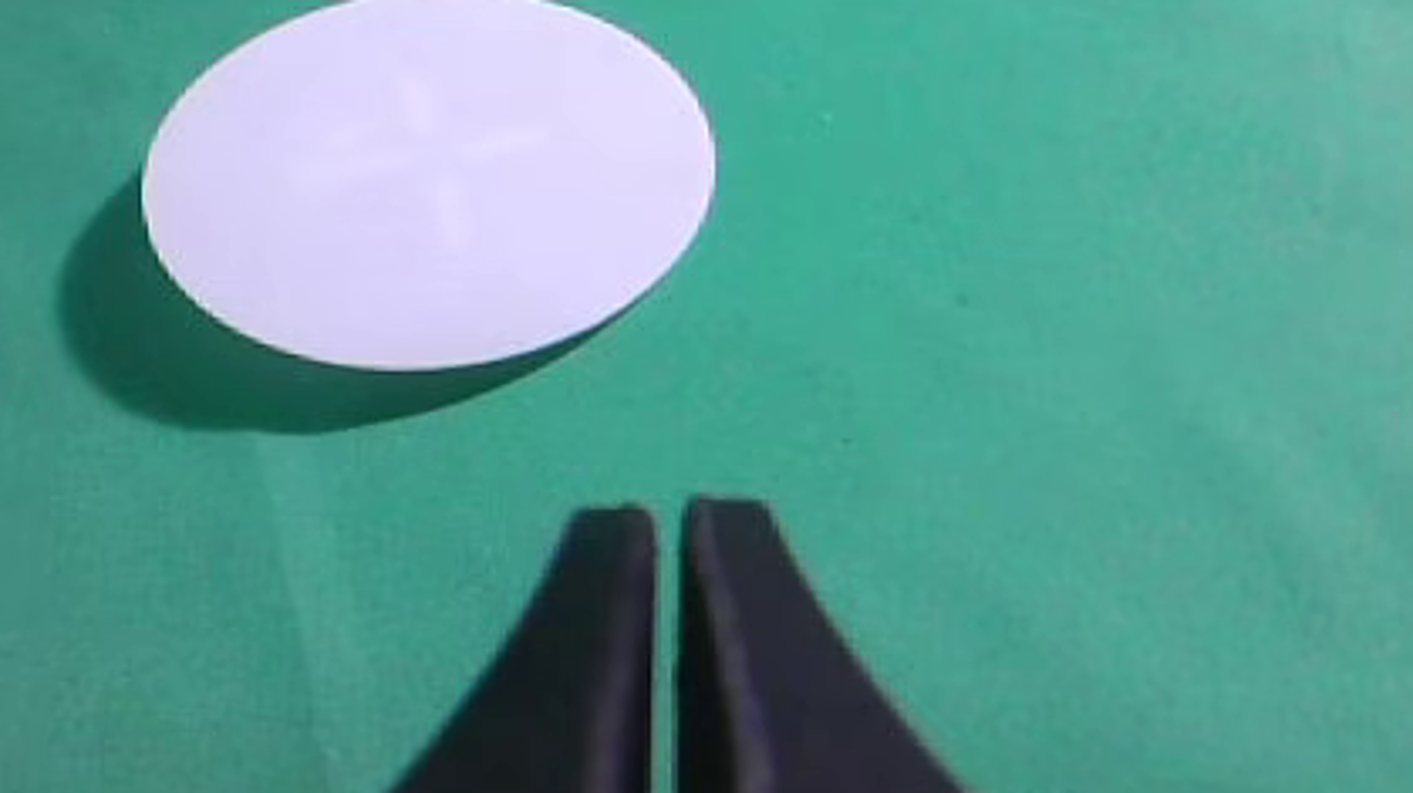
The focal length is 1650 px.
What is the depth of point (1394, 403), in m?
0.28
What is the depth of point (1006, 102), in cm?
35.1
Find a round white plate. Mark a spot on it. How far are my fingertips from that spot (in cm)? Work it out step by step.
Where the fingertips would meet: at (675, 628), depth ≈ 12.0 cm
Round white plate: at (423, 180), depth ≈ 34.6 cm
Ahead = object depth − fingertip depth = 34.6 − 12.0 = 22.6 cm
Right of the fingertips ≈ -4.9 cm
Down from the fingertips ≈ -3.4 cm
Total distance = √(ahead² + right² + down²) = √(22.6² + (-4.9)² + (-3.4)²) = 23.4 cm
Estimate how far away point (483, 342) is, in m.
0.31
